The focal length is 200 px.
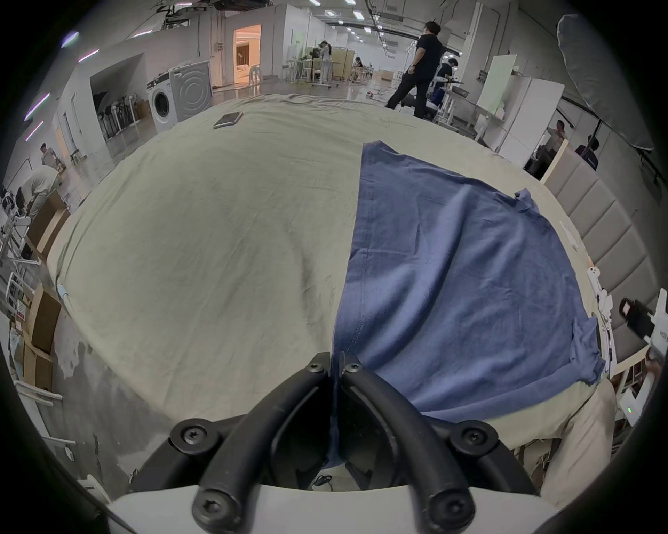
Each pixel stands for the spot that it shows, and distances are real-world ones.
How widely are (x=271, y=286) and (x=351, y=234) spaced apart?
10.9 cm

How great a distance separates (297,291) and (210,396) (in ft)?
0.404

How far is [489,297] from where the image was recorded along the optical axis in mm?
200

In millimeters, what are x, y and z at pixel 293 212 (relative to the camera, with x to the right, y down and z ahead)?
(-51, -69, 238)

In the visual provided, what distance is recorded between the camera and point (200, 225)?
212mm

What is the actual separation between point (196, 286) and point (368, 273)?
177 mm

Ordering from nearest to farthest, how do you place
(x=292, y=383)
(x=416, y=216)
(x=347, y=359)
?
(x=292, y=383) → (x=347, y=359) → (x=416, y=216)

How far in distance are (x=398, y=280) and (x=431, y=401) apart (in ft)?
0.393

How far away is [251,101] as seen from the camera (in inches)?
24.59

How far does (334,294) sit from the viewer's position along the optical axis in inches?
7.21

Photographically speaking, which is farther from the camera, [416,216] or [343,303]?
[416,216]

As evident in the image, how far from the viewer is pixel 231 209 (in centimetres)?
23.2

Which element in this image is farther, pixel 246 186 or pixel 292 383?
pixel 246 186

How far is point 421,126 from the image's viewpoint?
60.2 cm

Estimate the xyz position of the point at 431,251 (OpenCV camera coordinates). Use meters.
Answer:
(0.119, -0.019, 0.223)

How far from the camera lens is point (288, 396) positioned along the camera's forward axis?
0.216 feet

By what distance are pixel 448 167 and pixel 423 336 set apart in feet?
1.430

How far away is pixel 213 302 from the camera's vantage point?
16.4cm

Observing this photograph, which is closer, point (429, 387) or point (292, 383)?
point (292, 383)

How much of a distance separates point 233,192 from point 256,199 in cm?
4.5

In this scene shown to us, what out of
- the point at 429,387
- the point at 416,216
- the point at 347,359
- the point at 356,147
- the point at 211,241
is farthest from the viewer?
the point at 356,147

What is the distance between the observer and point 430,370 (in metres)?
0.147

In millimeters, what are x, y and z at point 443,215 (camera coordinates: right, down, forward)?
(169, -81, 269)
